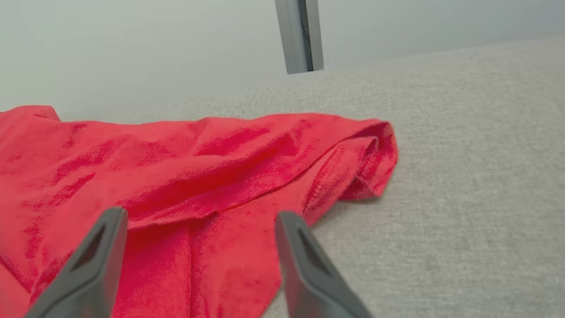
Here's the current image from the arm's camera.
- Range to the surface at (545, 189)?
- It's 21.3 centimeters away.
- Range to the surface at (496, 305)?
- It's 16.5 centimeters away.
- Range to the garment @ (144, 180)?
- It's 20.7 centimeters away.
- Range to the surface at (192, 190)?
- It's 21.5 centimeters away.
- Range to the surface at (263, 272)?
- It's 18.3 centimeters away.
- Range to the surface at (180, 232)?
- It's 20.4 centimeters away.
